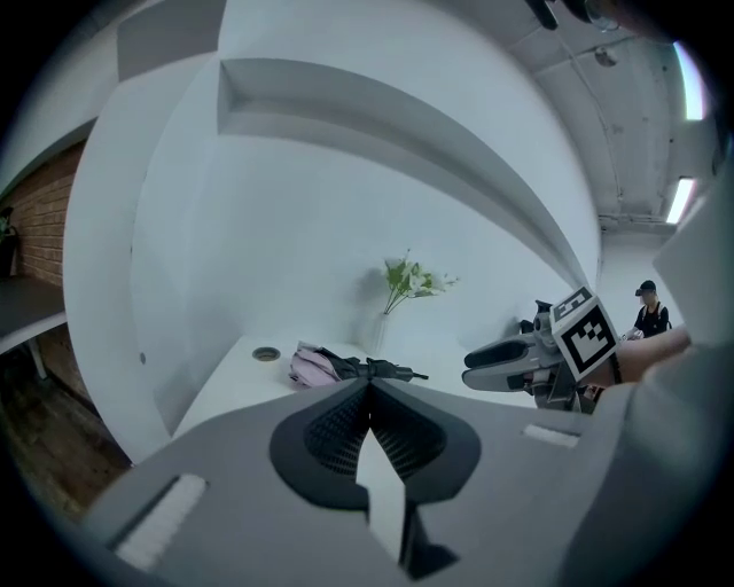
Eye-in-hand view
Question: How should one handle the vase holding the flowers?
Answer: Grip it gently and keep it upright.

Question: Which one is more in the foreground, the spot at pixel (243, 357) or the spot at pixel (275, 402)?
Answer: the spot at pixel (275, 402)

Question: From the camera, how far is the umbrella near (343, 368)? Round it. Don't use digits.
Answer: twelve inches

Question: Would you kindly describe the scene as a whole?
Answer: A wide-angle camera looks over a gripper's dark jaws towards a white surface holding a folded pink and black umbrella and a white vase with white flowers and green leaves. On the right, an arm extends beside a second gripper bearing a black-and-white marker cube, and a person in a dark cap is visible in the background. A brick wall appears at the left, and bright strip lights hang from the ceiling at the upper right.

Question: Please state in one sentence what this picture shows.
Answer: The picture is a fisheye view from a gripper facing a white table against a white wall, with a folded umbrella and a vase of flowers on it and another gripper at the right.

